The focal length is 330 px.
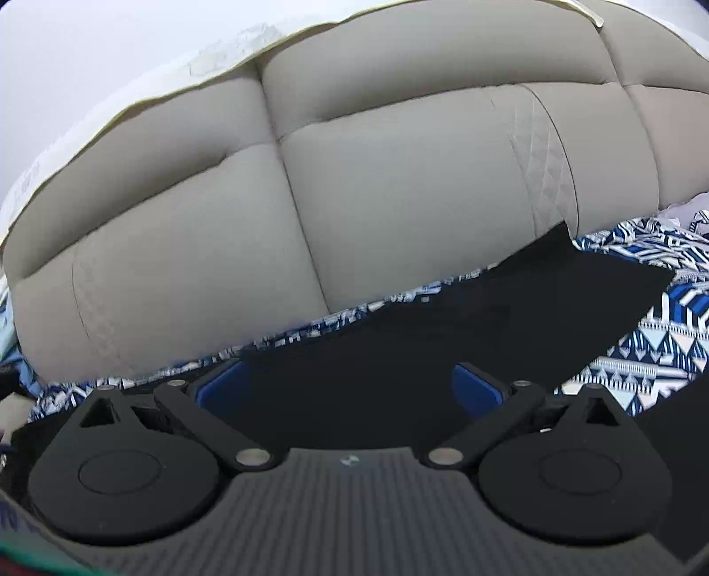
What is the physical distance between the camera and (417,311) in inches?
13.85

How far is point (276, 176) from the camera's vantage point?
401 millimetres

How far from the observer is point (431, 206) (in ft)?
1.24

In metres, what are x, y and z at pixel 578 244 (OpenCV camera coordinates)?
(0.305, -0.053, 0.366)

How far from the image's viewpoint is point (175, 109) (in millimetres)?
367

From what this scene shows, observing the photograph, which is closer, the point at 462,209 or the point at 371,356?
the point at 371,356

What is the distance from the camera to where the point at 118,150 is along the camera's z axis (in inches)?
14.42

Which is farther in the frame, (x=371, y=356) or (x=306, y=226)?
(x=306, y=226)

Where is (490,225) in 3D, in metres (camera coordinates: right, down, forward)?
(0.171, -0.072, 0.376)

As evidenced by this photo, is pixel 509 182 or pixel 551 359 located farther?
pixel 509 182

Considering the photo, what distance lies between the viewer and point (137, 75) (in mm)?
361

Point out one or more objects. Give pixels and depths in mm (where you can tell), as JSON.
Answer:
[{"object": "white wall", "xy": [89, 57]}, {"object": "black pants", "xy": [442, 327], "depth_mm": 309}]

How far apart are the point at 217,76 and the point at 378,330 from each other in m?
0.40

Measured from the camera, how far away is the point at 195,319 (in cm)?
39.5

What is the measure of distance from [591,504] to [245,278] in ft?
1.31

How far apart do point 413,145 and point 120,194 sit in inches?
16.31

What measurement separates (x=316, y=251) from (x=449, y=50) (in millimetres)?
330

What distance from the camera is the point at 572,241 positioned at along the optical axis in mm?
375
